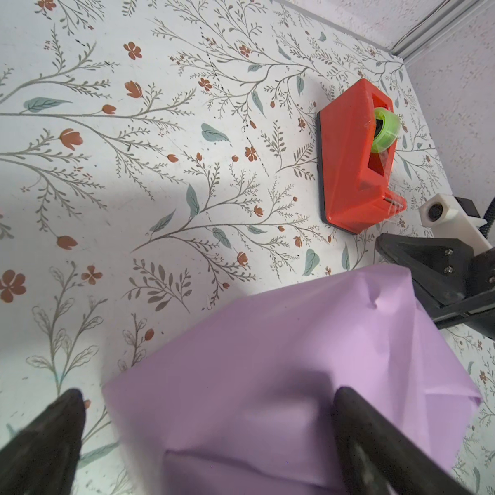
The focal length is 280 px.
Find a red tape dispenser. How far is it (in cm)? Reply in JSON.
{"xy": [359, 124], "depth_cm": 30.8}
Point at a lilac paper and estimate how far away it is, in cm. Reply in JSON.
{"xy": [265, 439], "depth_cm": 8.0}
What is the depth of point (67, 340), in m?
0.174
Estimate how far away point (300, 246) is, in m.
0.296
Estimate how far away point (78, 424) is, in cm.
8.5
